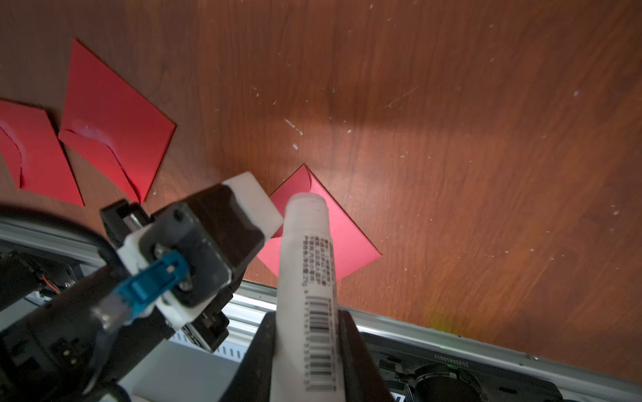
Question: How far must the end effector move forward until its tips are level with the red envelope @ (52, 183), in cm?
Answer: About 18.0cm.

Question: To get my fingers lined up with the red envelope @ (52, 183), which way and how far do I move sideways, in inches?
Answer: Probably 12.1in to the left.

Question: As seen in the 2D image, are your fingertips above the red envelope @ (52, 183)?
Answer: No.

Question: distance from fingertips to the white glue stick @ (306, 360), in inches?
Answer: The gap is 1.0in.

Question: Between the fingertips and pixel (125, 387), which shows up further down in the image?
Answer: Pixel (125, 387) is further down in the image.

